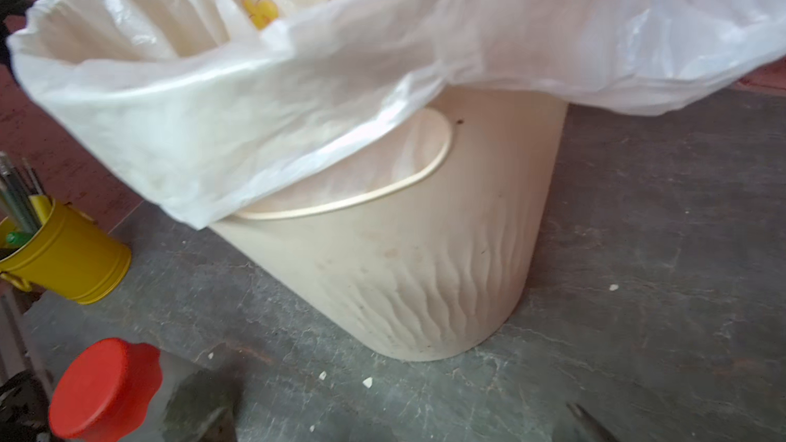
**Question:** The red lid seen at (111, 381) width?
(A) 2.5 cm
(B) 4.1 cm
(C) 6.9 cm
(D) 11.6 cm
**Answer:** (C) 6.9 cm

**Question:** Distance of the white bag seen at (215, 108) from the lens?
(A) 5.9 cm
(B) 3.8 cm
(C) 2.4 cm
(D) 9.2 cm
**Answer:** (D) 9.2 cm

